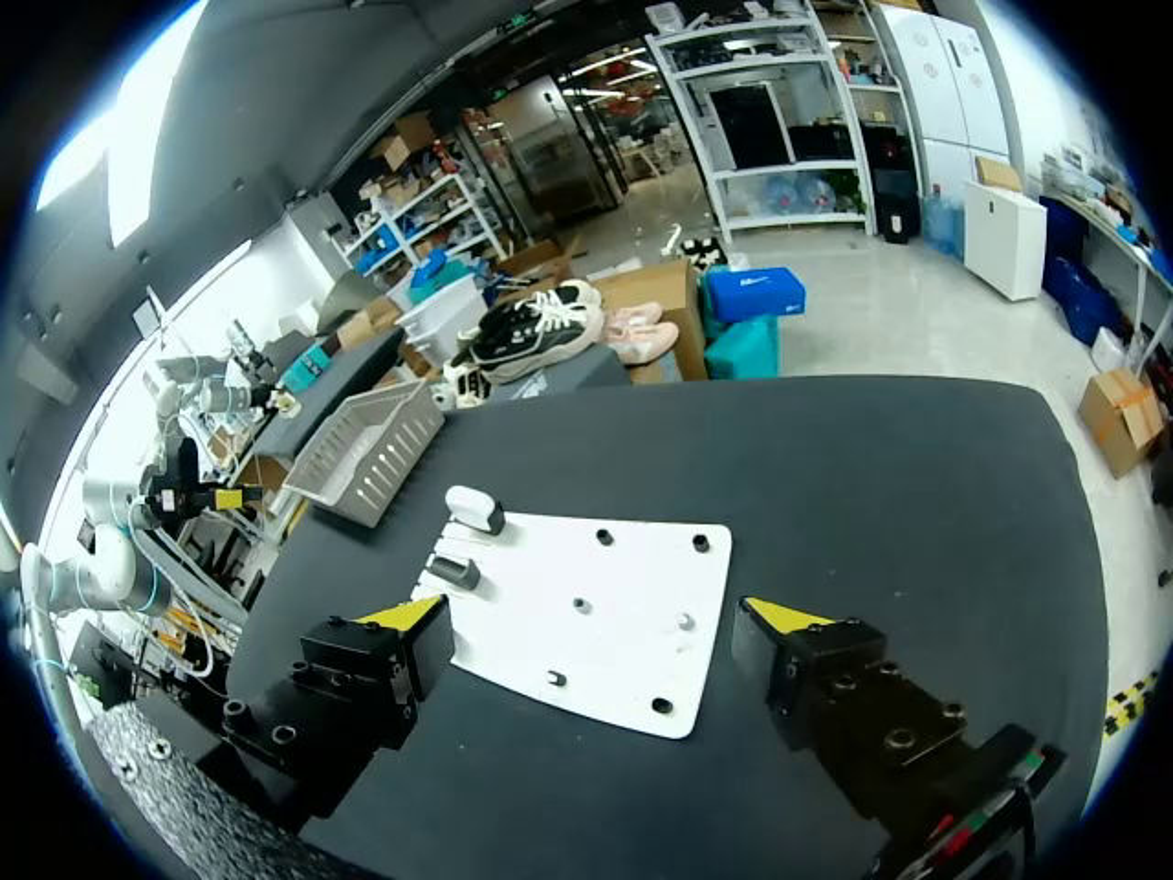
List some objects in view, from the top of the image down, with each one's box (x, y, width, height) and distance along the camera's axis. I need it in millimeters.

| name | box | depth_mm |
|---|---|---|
| cardboard box | [594, 260, 113, 121] | 1129 |
| blue box | [706, 268, 99, 55] | 1140 |
| black sneaker | [478, 279, 123, 58] | 824 |
| black sneaker | [469, 297, 136, 88] | 776 |
| cardboard box | [337, 297, 66, 53] | 1964 |
| pink shoe | [607, 302, 56, 26] | 979 |
| blue box | [706, 315, 75, 65] | 1131 |
| pink shoe | [605, 323, 73, 44] | 885 |
| gray plastic basket | [286, 381, 158, 145] | 673 |
| white plastic board | [412, 513, 319, 226] | 266 |

